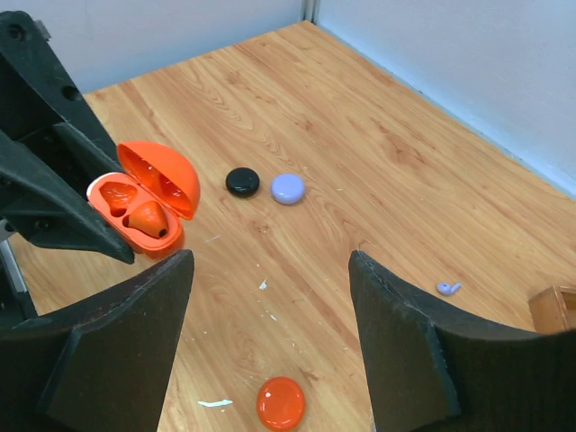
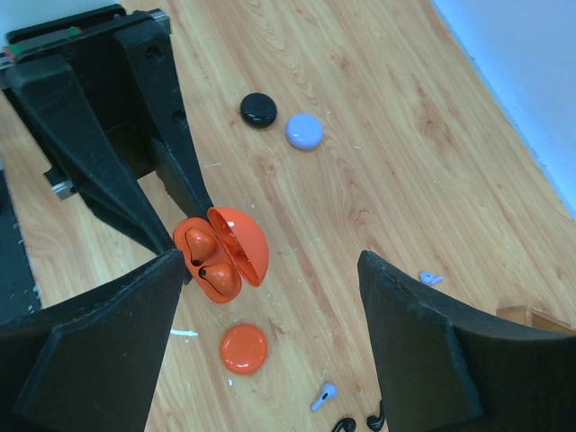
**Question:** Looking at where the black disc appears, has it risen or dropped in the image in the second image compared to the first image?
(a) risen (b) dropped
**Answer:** (a) risen

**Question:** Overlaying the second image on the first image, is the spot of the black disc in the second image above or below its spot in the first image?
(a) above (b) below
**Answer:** (a) above

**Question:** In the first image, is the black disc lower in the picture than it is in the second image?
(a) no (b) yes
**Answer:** (b) yes

